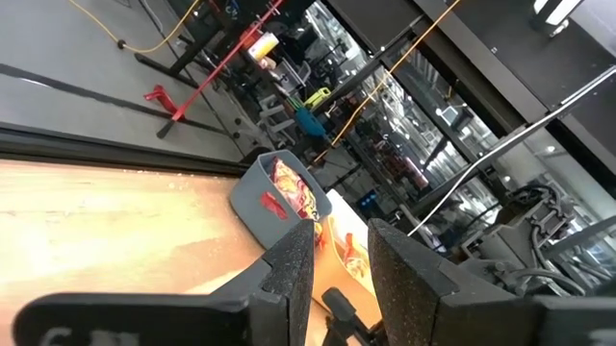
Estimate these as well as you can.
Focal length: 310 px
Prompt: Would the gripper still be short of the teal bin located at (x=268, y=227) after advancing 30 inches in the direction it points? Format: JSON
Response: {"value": false}

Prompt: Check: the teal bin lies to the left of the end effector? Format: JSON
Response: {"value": true}

